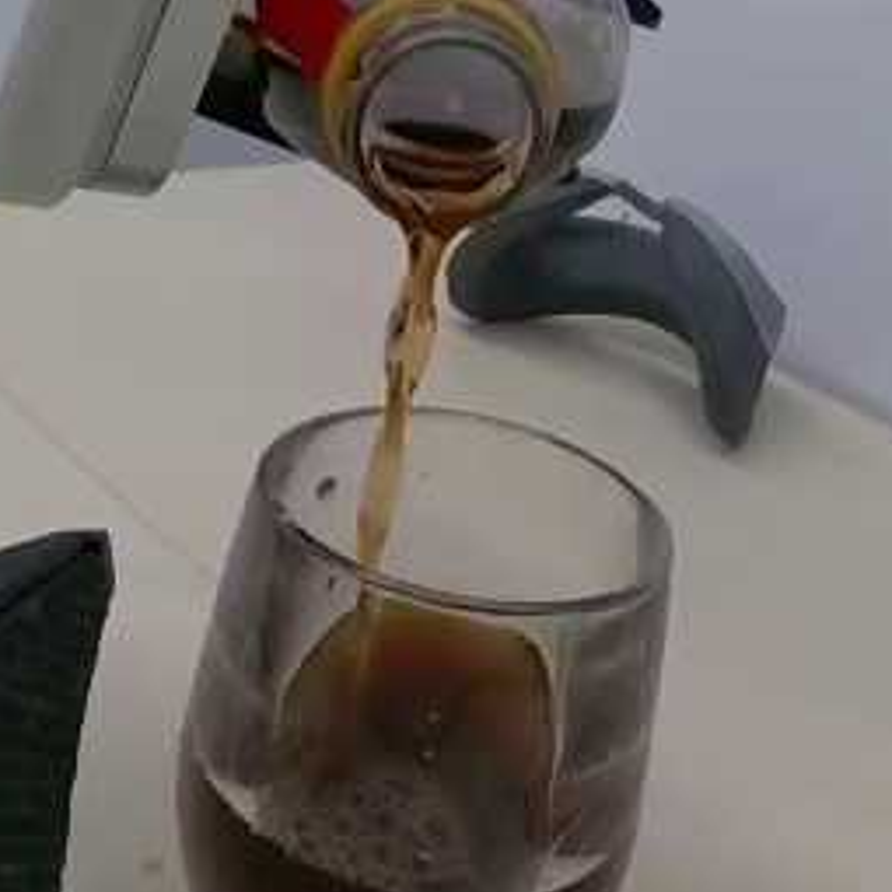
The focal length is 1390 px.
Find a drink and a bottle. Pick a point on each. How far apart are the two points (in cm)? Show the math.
Drink: pixel (407, 865), depth ≈ 16.7 cm
Bottle: pixel (449, 43), depth ≈ 16.1 cm
Gap in the image plane ≈ 9.8 cm
Depth gap = 16.7 - 16.1 = 0.6 cm
Total distance = √(gap in the image plane² + depth gap²) = √(9.8² + 0.6²) = 9.8 cm
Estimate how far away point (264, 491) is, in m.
0.161
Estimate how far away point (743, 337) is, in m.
0.623
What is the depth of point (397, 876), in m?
0.167
